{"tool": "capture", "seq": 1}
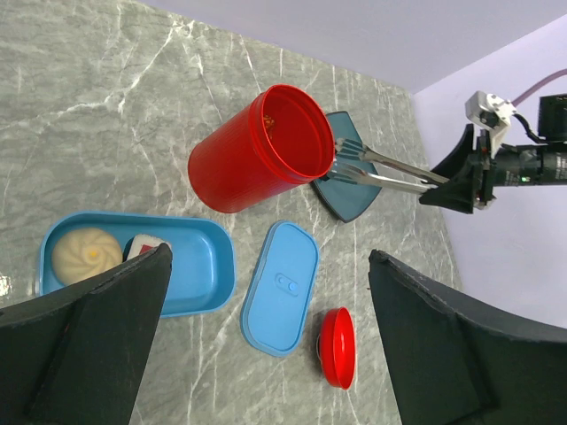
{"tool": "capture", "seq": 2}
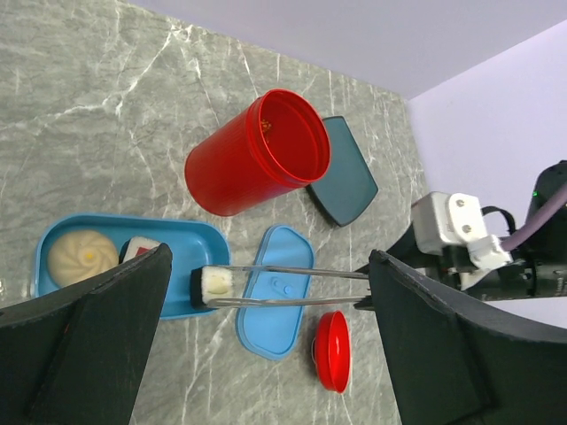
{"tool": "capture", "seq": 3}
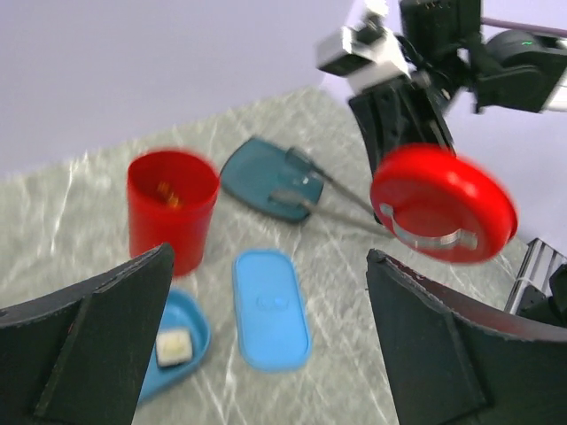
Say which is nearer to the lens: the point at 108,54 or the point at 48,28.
the point at 48,28
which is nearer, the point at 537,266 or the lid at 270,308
the lid at 270,308
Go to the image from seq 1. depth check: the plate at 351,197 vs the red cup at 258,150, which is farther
the plate
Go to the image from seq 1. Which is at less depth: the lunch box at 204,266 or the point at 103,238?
the point at 103,238
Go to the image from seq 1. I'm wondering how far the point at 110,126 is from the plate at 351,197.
approximately 40.7 cm
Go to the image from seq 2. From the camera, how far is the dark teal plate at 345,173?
approximately 65.8 cm
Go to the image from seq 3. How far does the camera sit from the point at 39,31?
approximately 43.6 cm
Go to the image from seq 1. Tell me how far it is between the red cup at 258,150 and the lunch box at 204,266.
approximately 16.1 cm
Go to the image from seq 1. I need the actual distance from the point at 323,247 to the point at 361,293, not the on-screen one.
approximately 11.5 cm
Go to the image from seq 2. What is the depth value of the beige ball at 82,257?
approximately 30.7 cm
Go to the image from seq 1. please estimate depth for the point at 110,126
approximately 38.7 cm
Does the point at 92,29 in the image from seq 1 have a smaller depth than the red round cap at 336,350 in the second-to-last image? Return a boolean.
true
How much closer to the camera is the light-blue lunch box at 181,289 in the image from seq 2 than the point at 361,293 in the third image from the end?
21.4 cm
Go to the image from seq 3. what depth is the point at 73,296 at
approximately 9.0 cm
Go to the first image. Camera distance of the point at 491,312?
approximately 8.3 cm
